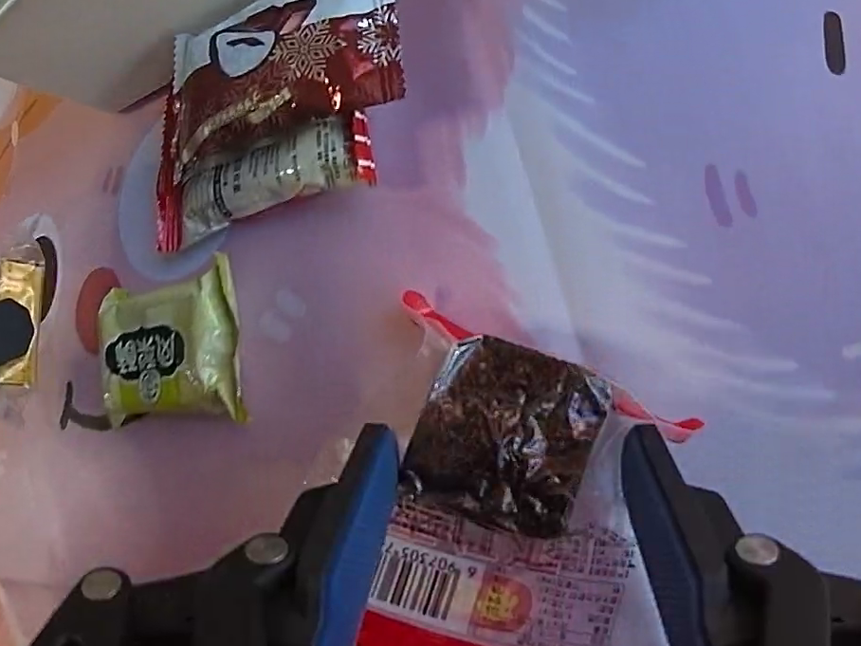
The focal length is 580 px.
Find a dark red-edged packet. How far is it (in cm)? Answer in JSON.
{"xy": [309, 51], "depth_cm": 13.6}
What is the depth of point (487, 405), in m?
0.124
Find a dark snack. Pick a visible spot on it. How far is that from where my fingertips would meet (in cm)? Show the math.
Where the fingertips would meet: pixel (514, 446), depth ≈ 12.9 cm
Dark snack: pixel (509, 423), depth ≈ 12.3 cm
Forward = object depth - fingertip depth = 12.3 - 12.9 = -0.6 cm
Right of the fingertips ≈ -0.1 cm
Down from the fingertips ≈ -0.7 cm
Straight-line distance = √(forward² + right² + down²) = √((-0.6)² + (-0.1)² + (-0.7)²) = 0.9 cm
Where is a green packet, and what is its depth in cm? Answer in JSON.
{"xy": [167, 342], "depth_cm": 14.8}
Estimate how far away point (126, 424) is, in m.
0.163
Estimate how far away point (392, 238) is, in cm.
15.4
